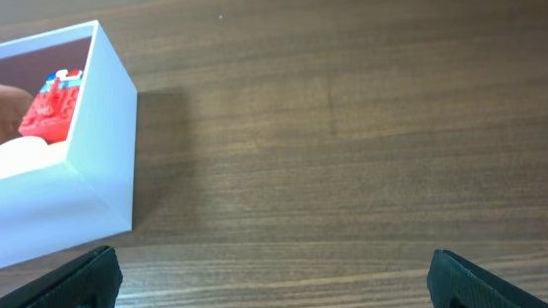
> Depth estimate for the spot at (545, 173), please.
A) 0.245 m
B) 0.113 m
A) 0.245 m
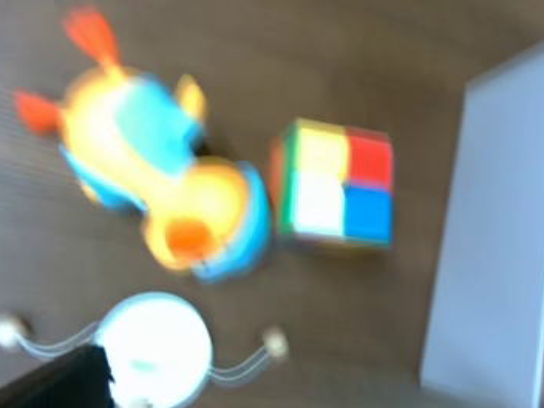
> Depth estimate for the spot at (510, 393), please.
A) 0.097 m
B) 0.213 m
B) 0.213 m
